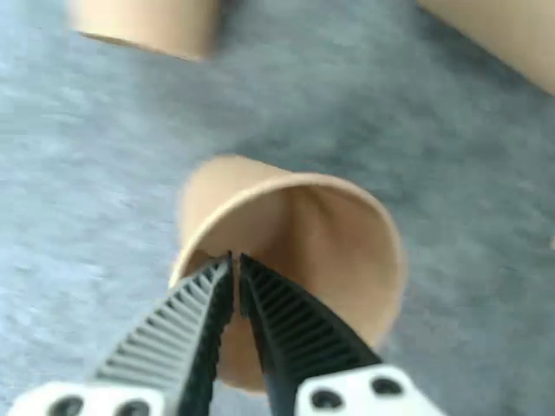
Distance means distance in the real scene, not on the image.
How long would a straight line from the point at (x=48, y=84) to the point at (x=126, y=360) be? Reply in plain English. Roughly 16.3 centimetres.
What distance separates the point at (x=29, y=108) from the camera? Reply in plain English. It's about 19.7 centimetres away.
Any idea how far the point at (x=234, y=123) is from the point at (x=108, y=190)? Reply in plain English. About 7.5 centimetres.
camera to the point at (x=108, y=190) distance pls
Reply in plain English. 20.7 centimetres, roughly.
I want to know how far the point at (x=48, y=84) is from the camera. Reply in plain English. The point at (x=48, y=84) sits about 19.5 centimetres away.
